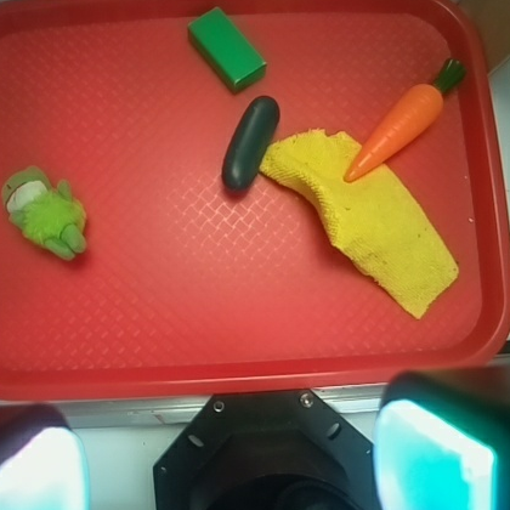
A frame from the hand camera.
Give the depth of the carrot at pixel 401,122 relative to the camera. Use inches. Roughly 10.9 in.
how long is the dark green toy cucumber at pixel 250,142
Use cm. Roughly 7.3 cm.
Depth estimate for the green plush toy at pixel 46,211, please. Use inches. Roughly 10.5 in.
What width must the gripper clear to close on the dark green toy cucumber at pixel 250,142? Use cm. Roughly 2.5 cm.
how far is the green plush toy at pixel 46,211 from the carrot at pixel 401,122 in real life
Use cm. Roughly 25.4 cm.
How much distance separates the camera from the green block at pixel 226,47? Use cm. Roughly 29.1 cm.
